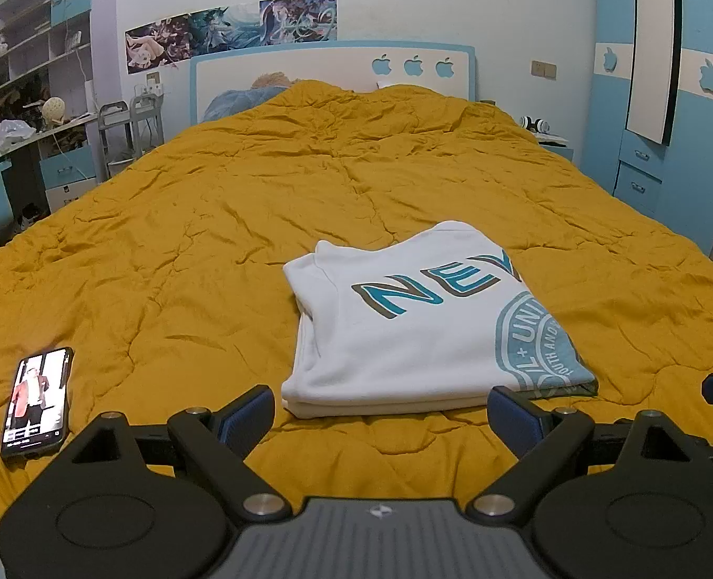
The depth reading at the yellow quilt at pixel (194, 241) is 0.62 metres.
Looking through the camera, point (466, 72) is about 1.87 metres away.
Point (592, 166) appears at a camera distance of 2.07 metres.
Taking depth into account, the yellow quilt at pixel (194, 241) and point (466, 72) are 1.89 metres apart.
